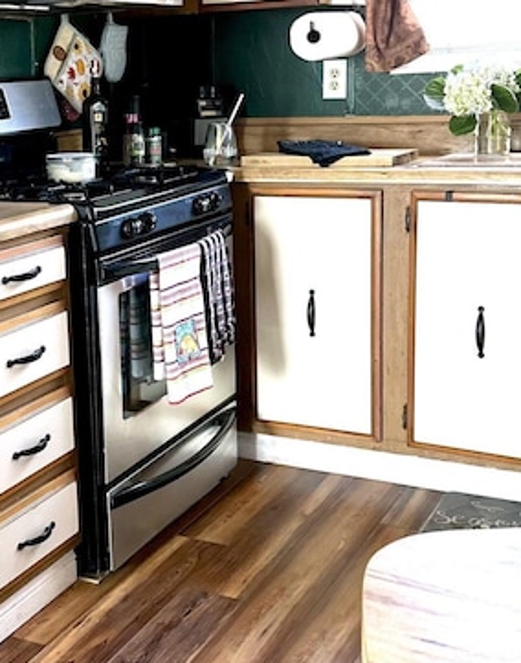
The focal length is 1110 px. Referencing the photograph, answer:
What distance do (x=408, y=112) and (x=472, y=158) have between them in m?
0.40

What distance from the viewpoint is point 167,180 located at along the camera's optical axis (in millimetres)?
2942

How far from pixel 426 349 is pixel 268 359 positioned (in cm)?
51

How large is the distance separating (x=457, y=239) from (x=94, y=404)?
1.15m

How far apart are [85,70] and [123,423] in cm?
131

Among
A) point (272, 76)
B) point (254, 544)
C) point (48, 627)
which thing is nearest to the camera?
point (48, 627)

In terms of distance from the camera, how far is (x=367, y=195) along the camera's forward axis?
3.24 m

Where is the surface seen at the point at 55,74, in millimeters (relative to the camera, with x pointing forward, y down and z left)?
(3403, -801, 636)

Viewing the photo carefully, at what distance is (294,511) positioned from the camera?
3.22 metres

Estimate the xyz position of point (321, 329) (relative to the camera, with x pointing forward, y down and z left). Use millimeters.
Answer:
(3402, -6, -182)

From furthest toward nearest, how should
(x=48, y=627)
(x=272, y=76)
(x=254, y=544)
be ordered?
1. (x=272, y=76)
2. (x=254, y=544)
3. (x=48, y=627)

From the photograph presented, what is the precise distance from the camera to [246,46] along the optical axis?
3.79 m

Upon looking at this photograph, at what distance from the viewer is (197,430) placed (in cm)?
316

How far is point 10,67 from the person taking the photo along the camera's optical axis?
127 inches

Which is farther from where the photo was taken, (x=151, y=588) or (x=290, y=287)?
(x=290, y=287)

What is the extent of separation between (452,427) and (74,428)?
3.86 feet

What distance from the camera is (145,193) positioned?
280cm

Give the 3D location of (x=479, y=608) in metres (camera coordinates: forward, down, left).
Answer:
(1.05, 0.25, -0.20)

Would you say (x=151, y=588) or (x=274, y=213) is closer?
(x=151, y=588)

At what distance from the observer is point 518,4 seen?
11.5 feet

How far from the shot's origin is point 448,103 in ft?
11.1

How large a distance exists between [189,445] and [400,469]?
69cm

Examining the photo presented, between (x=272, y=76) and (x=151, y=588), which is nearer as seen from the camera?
(x=151, y=588)
